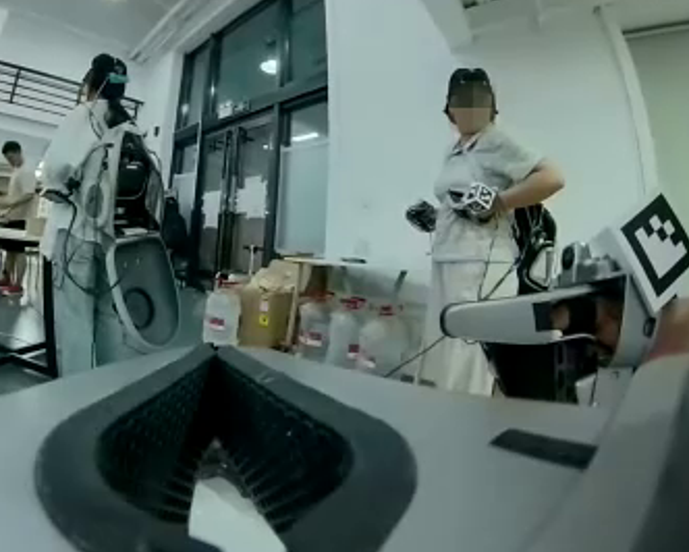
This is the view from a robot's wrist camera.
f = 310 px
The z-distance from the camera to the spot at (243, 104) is 362 centimeters.
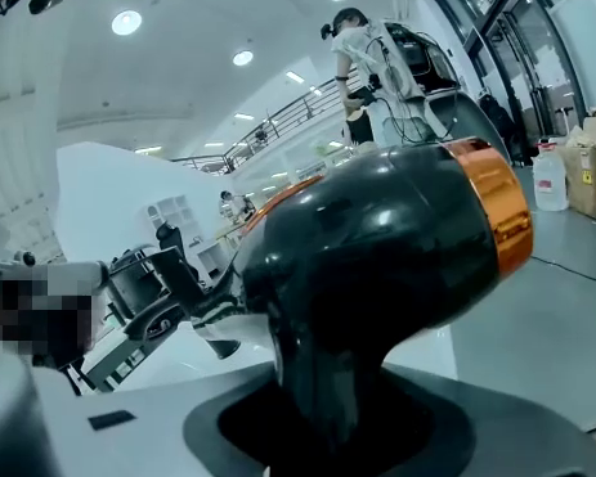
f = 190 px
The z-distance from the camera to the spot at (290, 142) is 573 centimeters.
